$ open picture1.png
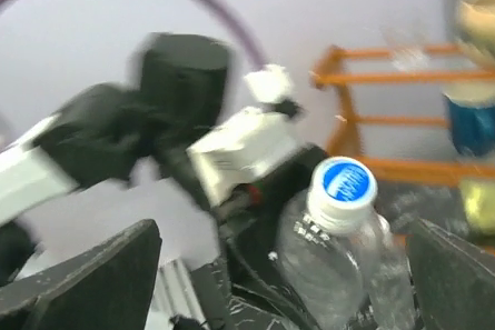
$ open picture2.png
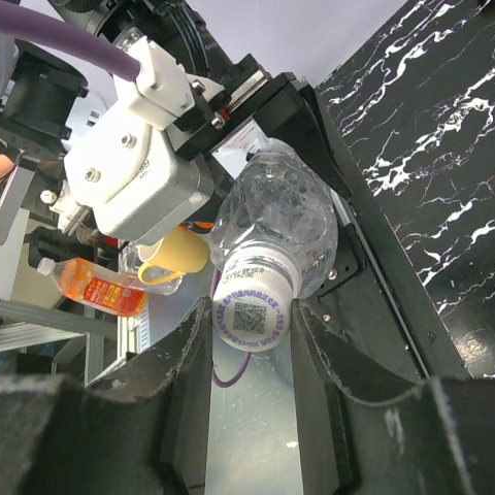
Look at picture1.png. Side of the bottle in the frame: right.
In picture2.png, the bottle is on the left.
